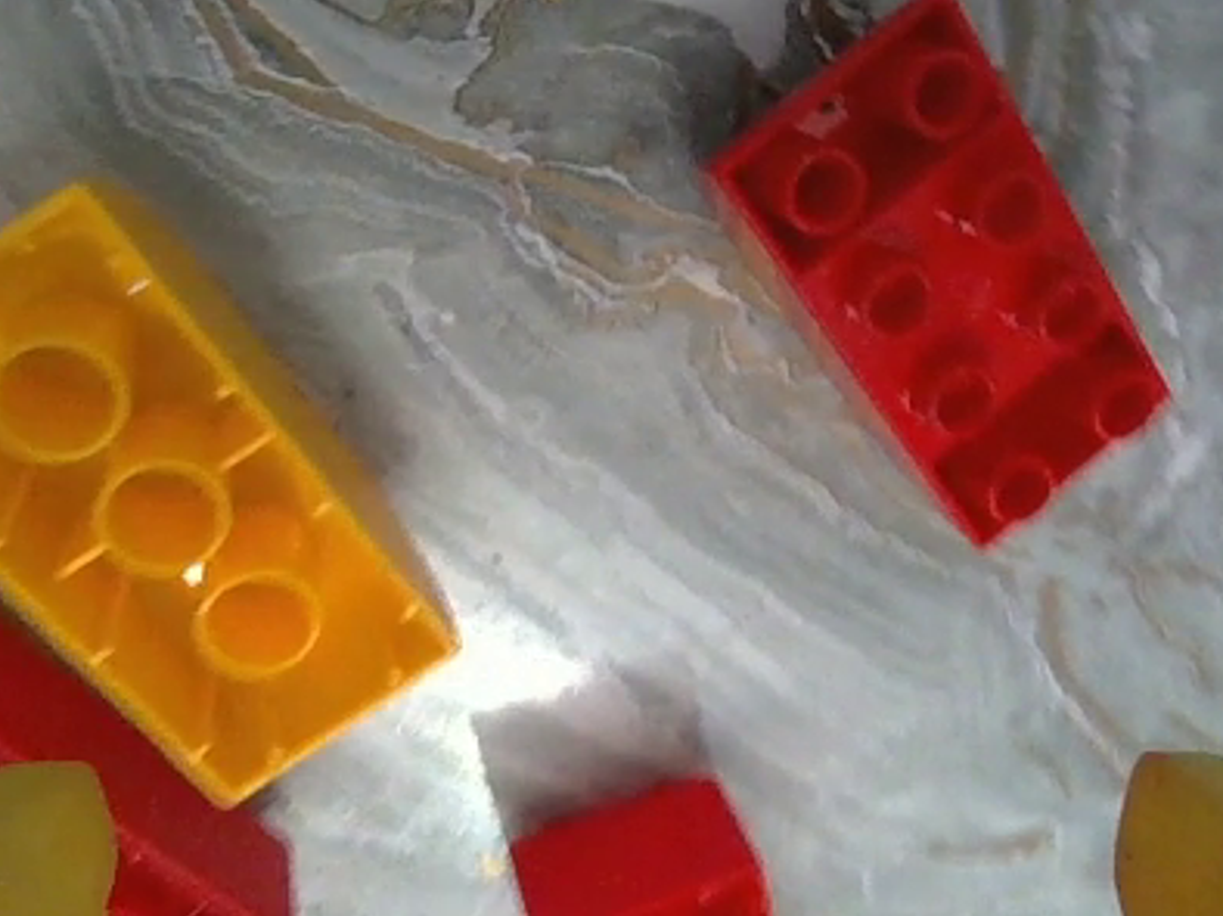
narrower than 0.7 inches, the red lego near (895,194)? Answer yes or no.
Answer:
No.
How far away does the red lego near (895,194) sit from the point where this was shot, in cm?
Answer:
13.3 centimeters.
